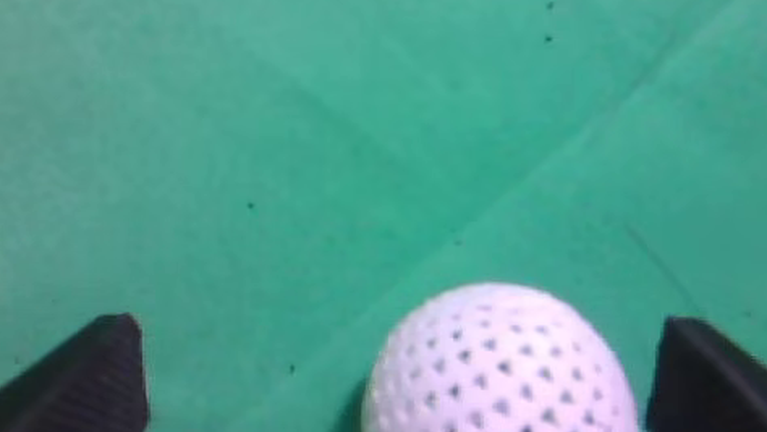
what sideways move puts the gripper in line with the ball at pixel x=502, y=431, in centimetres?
Something like 1.2 centimetres to the right.

